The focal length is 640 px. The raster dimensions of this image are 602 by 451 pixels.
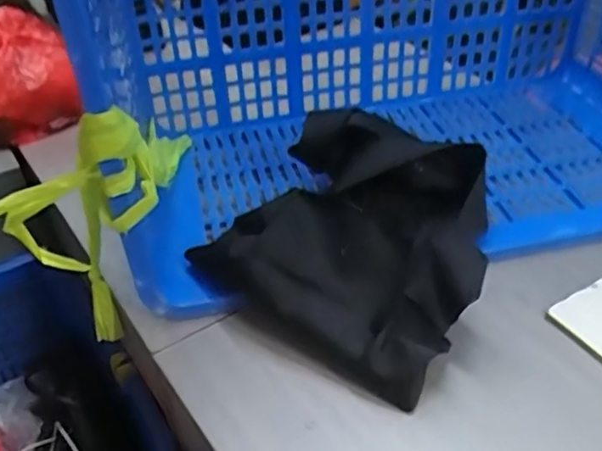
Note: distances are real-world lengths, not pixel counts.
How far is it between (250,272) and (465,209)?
0.22 meters

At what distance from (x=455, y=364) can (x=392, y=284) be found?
0.09 metres

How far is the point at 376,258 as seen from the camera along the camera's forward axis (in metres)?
0.53

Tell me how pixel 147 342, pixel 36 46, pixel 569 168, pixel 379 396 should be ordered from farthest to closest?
pixel 36 46 > pixel 569 168 > pixel 147 342 > pixel 379 396

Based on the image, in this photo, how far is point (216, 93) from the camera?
0.79 metres

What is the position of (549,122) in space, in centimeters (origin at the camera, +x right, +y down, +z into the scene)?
(31.0, -12.9, 80.2)

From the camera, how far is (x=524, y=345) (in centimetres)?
54.7

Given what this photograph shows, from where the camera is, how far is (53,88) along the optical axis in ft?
2.68

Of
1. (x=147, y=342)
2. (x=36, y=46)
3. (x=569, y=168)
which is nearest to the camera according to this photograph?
(x=147, y=342)

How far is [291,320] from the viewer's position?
0.55 m

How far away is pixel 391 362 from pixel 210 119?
427mm

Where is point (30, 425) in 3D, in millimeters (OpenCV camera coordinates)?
(-410, 303, 962)

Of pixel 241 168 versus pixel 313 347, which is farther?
pixel 241 168

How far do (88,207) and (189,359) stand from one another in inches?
6.40

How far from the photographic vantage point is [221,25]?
738mm

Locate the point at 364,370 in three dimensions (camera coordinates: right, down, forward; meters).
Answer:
(0.052, 0.118, 0.519)

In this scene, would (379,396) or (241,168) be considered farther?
(241,168)

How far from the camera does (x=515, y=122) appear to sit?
0.81 m

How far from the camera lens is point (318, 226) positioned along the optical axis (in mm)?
542

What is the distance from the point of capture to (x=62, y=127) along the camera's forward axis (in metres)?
0.85

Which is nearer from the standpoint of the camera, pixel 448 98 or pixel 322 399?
pixel 322 399

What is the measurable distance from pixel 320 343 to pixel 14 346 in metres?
0.57

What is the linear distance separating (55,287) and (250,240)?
1.479 feet
